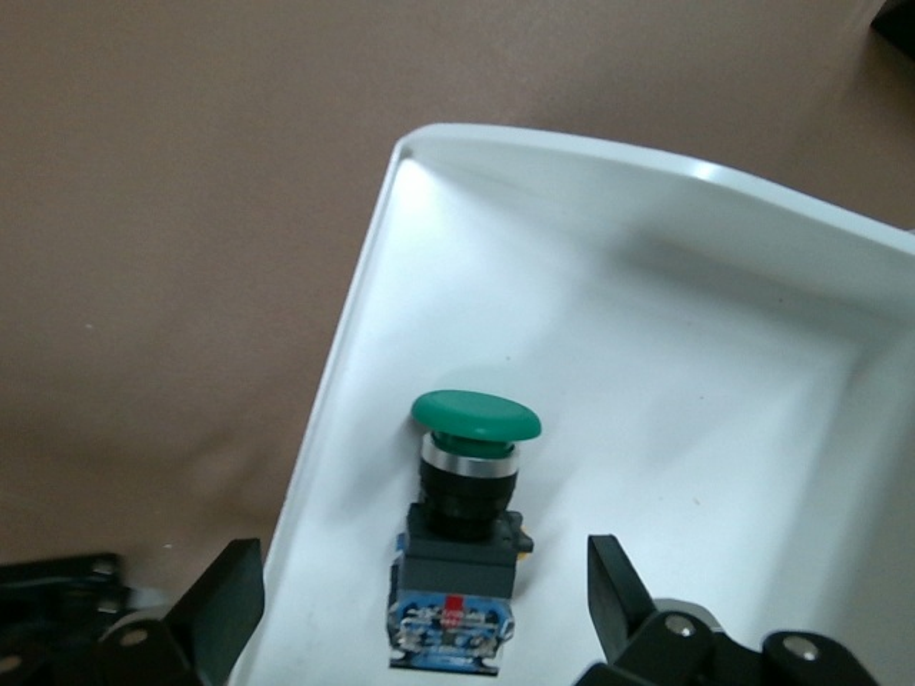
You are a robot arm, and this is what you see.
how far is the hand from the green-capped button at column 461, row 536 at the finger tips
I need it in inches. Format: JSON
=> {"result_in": 0.5}
